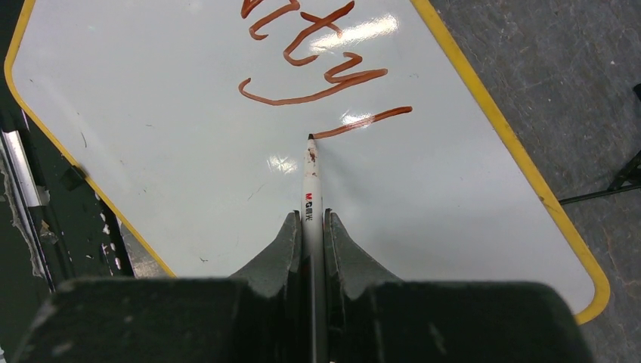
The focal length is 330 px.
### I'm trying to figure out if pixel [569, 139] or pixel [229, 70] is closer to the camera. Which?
pixel [229, 70]

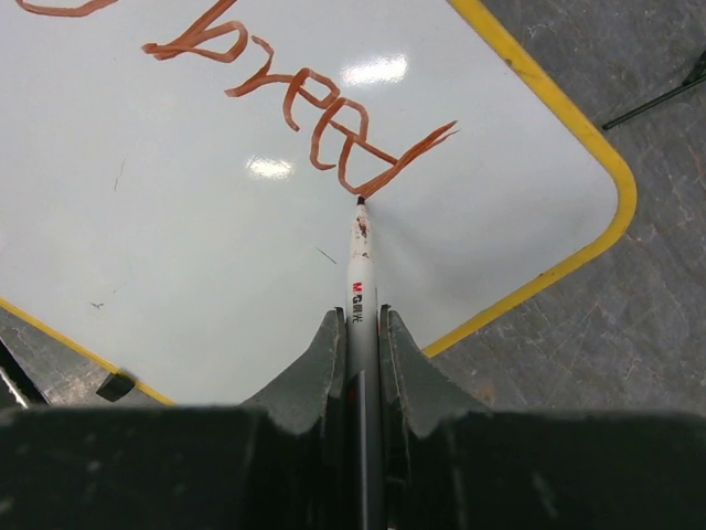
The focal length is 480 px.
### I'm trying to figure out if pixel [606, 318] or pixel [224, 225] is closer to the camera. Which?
pixel [224, 225]

